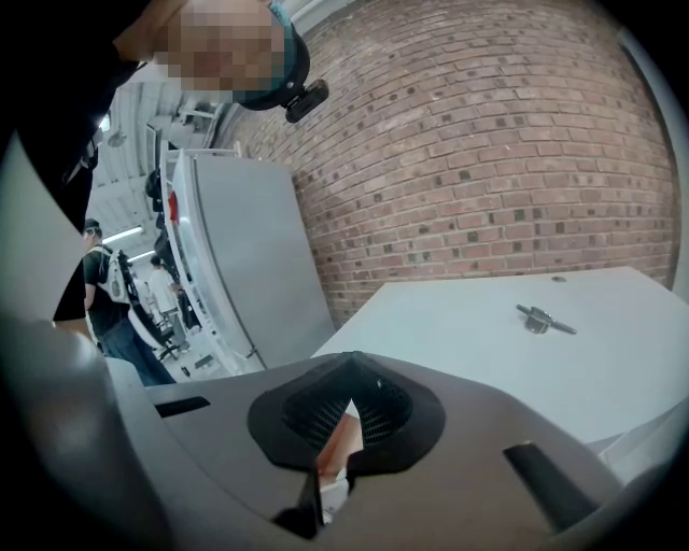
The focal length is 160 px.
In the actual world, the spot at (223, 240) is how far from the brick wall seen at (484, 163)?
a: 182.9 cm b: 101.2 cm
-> b
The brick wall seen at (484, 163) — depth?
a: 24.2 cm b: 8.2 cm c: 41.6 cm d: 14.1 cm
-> c
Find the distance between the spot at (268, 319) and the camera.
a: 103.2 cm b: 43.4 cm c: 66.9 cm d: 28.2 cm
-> c
